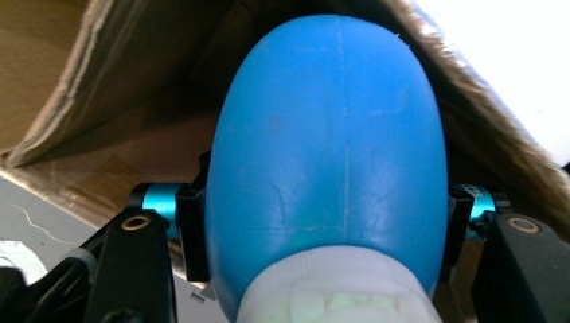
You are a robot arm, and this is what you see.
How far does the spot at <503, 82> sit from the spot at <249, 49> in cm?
20.0 cm
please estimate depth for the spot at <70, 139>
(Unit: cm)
9.3 cm
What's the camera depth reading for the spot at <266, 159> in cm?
6.8 cm
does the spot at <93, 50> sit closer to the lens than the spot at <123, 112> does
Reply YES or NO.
YES
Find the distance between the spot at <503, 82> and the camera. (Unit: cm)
22.7 cm
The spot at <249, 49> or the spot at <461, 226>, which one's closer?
the spot at <461, 226>
